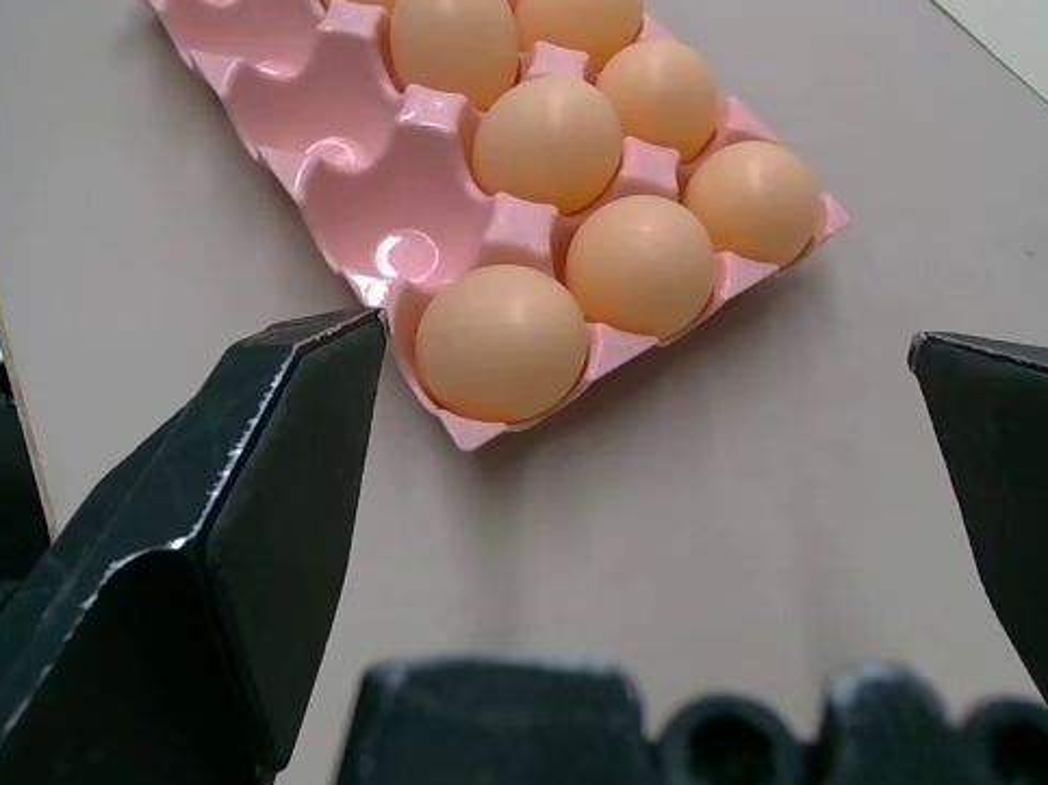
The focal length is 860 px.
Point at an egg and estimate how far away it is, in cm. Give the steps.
Position in the image: (500, 337)
Endpoints: (415, 343), (586, 343)
Size in pixels = 586 - 415 = 171 px
True size ~ 4.1 cm
Depth = focal length * true size / size in pixels = 860 * 4.1 / 171 = 20.6 cm
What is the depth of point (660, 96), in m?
0.260
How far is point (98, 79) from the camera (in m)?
0.278
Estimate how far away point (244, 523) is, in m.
0.061
